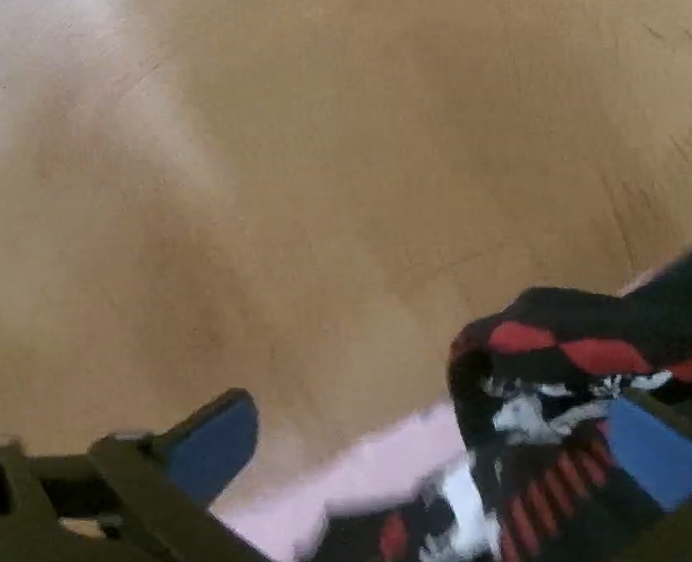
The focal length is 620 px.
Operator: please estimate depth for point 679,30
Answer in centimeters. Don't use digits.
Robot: Thirty-five centimetres.
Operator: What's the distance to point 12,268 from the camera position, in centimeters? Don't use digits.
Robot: Thirty-nine centimetres.
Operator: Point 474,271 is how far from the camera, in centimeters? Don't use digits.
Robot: Forty centimetres.
